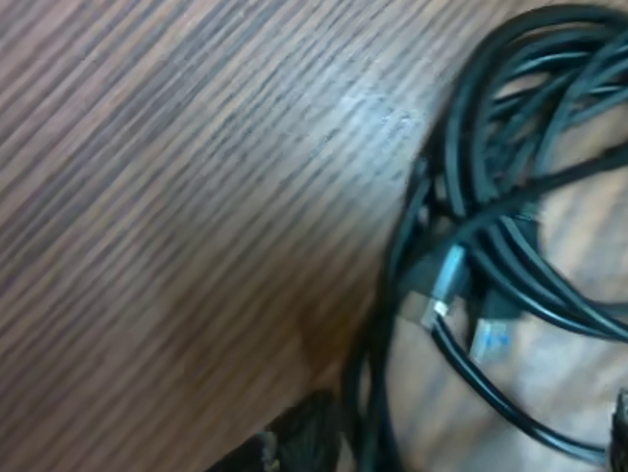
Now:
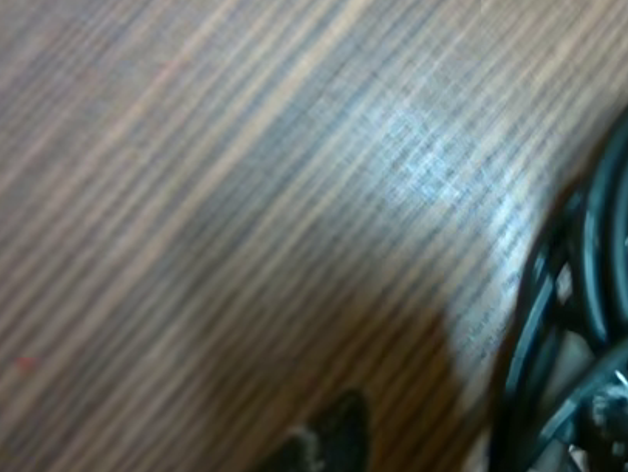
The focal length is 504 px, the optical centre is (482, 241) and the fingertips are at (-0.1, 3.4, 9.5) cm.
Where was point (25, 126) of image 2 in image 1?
out of view
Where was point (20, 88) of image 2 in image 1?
out of view
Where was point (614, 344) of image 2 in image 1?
[469, 218]
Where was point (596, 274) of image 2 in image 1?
[458, 165]
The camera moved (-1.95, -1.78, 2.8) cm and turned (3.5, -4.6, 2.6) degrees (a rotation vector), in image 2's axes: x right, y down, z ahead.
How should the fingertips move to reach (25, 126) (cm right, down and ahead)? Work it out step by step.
Same point in image 1: out of view, so can't triangulate
Depth by eye ≈ 10.3 cm
Right of the camera ≈ -9.5 cm
Down from the camera ≈ -2.4 cm
From the fingertips = (right, down, depth) - fingertips = (-9.5, -2.4, 10.3) - (-0.1, 3.4, 9.5) = (-9.4, -5.8, 0.8) cm
Between the fingers? no
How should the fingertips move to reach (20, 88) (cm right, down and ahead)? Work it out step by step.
Same point in image 1: out of view, so can't triangulate
Depth by eye ≈ 10.3 cm
Right of the camera ≈ -9.6 cm
Down from the camera ≈ -3.2 cm
From the fingertips = (right, down, depth) - fingertips = (-9.6, -3.2, 10.3) - (-0.1, 3.4, 9.5) = (-9.5, -6.6, 0.8) cm
Between the fingers? no
